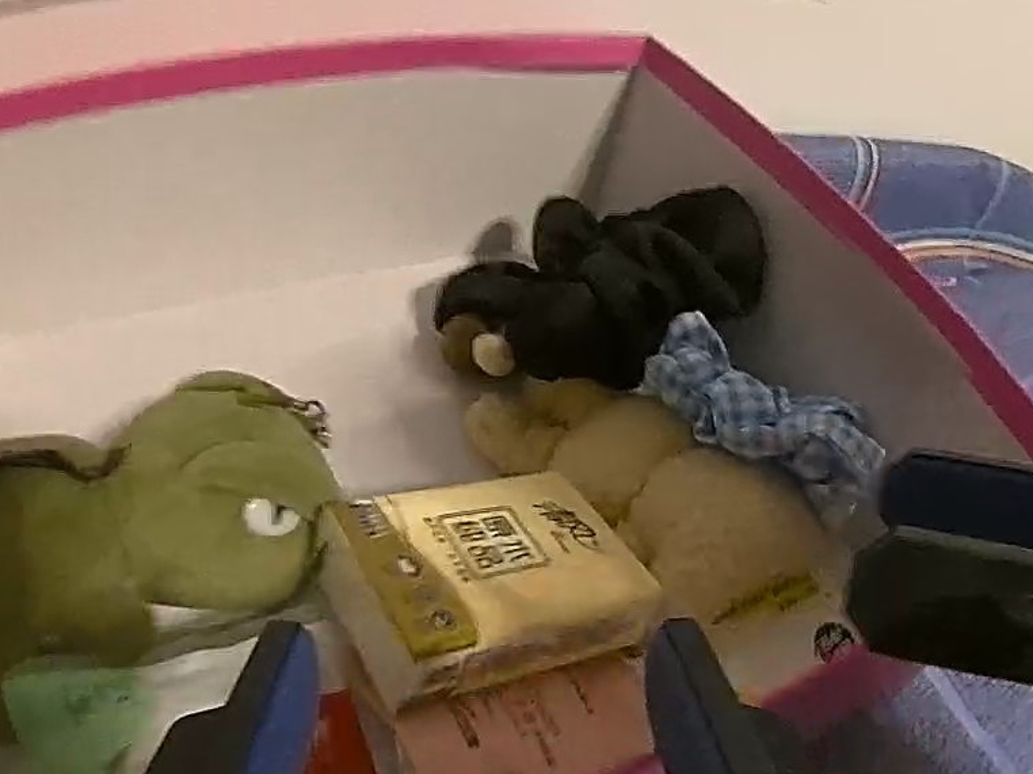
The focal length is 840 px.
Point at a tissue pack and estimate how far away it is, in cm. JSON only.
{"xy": [492, 578], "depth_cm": 19.3}
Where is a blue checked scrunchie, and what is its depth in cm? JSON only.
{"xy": [765, 423], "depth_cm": 22.2}
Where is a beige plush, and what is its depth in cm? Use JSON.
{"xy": [682, 475], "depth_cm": 22.7}
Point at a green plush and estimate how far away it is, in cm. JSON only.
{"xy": [99, 530], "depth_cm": 18.2}
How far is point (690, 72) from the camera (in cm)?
28.3
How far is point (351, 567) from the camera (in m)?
0.190
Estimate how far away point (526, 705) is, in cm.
19.4
